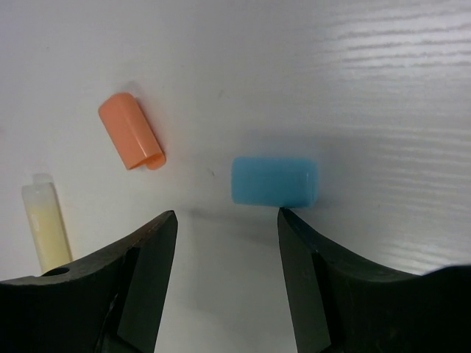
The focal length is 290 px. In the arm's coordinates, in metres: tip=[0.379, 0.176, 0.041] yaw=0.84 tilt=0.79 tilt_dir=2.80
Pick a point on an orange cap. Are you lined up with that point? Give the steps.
Orange cap: pixel (120, 113)
Where the gripper would land, going straight down: (238, 207)
Gap right in the picture ≈ -0.060 m
Gap up in the picture ≈ 0.054 m
Picture right, in the arm's axes = (cos(yaw), sin(yaw)) = (cos(0.84), sin(0.84)) = (0.667, 0.745)
Picture up, in the arm's axes = (-sin(yaw), cos(yaw)) = (-0.745, 0.667)
Move = gap right × picture right + gap up × picture up = -0.060 × (0.667, 0.745) + 0.054 × (-0.745, 0.667) = (-0.080, -0.009) m
Goal = tip + move = (0.379, 0.176) + (-0.080, -0.009) = (0.299, 0.167) m
Length of the move = √((-0.080)² + (-0.009)²) = 0.081 m
Lined up (within 0.02 m)? 0.081 ≥ 0.02, so no
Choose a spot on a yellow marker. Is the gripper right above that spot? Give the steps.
Yellow marker: pixel (41, 205)
Where the gripper would land, going straight down: (238, 207)
Gap right in the picture ≈ -0.148 m
Gap up in the picture ≈ -0.008 m
Picture right, in the arm's axes = (cos(yaw), sin(yaw)) = (cos(0.84), sin(0.84)) = (0.667, 0.745)
Picture up, in the arm's axes = (-sin(yaw), cos(yaw)) = (-0.745, 0.667)
Move = gap right × picture right + gap up × picture up = -0.148 × (0.667, 0.745) + (-0.008) × (-0.745, 0.667) = (-0.093, -0.116) m
Goal = tip + move = (0.379, 0.176) + (-0.093, -0.116) = (0.286, 0.060) m
Length of the move = √((-0.093)² + (-0.116)²) = 0.149 m
Lined up (within 0.02 m)? 0.149 ≥ 0.02, so no
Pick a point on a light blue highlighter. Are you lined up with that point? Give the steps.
Light blue highlighter: pixel (263, 182)
Where the gripper would land, going straight down: (238, 207)
Gap right in the picture ≈ 0.017 m
Gap up in the picture ≈ 0.017 m
Picture right, in the arm's axes = (cos(yaw), sin(yaw)) = (cos(0.84), sin(0.84)) = (0.667, 0.745)
Picture up, in the arm's axes = (-sin(yaw), cos(yaw)) = (-0.745, 0.667)
Move = gap right × picture right + gap up × picture up = 0.017 × (0.667, 0.745) + 0.017 × (-0.745, 0.667) = (-0.001, 0.024) m
Goal = tip + move = (0.379, 0.176) + (-0.001, 0.024) = (0.378, 0.200) m
Length of the move = √((-0.001)² + 0.024²) = 0.024 m
Lined up (within 0.02 m)? 0.024 ≥ 0.02, so no
